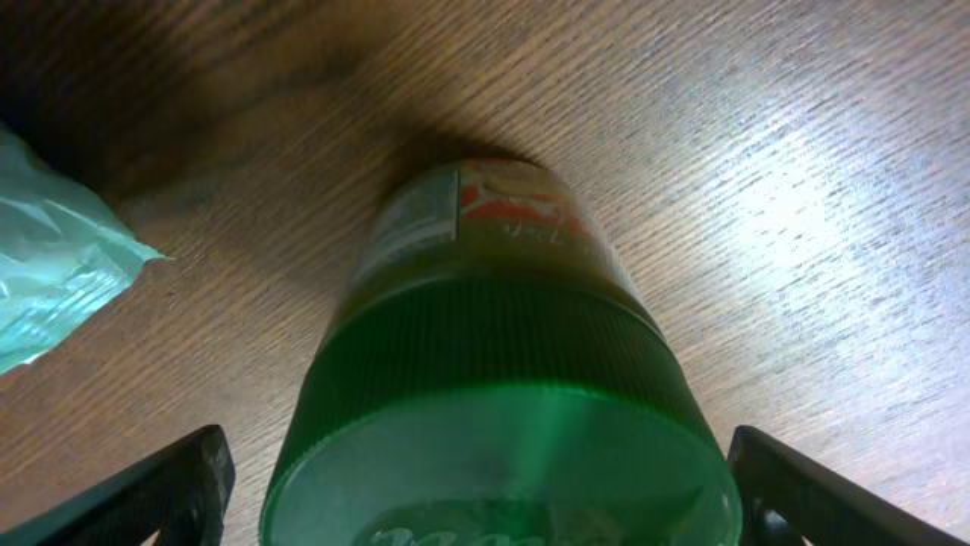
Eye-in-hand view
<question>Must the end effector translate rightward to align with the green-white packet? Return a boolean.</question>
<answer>False</answer>
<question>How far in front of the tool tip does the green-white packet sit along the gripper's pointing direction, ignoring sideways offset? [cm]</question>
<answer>Approx. 2.6 centimeters.</answer>
